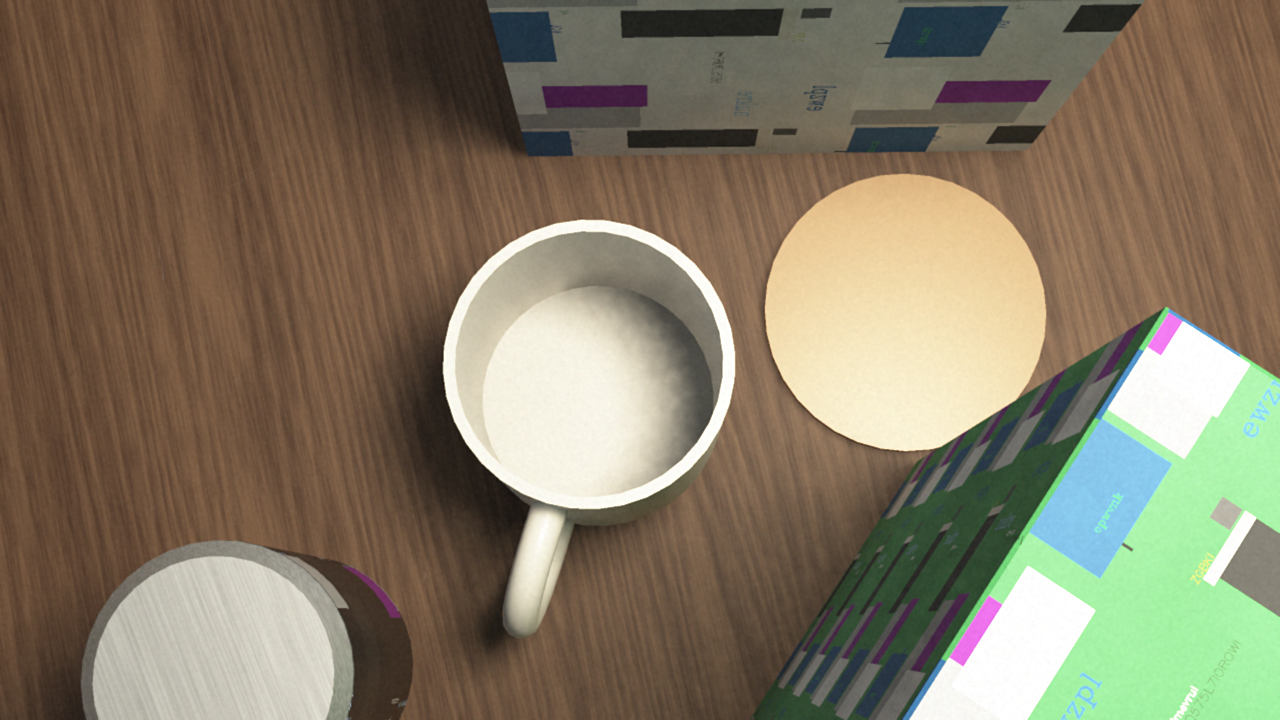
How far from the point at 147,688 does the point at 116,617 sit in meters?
0.02

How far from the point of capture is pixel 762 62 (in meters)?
0.50

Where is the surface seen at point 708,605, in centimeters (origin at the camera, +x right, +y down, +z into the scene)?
(2.1, 7.5, 57.3)

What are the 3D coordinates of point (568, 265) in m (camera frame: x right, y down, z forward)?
(-0.021, -0.027, 0.546)

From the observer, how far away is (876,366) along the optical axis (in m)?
0.58

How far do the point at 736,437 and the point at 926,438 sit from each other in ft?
0.19

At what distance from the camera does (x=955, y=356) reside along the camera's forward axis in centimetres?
57.9

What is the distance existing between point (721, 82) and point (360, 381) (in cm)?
15.4

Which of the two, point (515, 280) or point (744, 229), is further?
point (744, 229)

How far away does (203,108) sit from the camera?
23.48 inches

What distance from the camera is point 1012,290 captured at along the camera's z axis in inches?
22.92

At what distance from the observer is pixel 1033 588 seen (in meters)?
0.29

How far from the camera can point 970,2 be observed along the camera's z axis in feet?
1.48

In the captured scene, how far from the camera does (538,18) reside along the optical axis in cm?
45.8

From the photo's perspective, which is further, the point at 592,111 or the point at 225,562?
the point at 592,111

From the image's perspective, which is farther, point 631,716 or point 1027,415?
point 631,716

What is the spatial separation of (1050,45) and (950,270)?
0.371ft
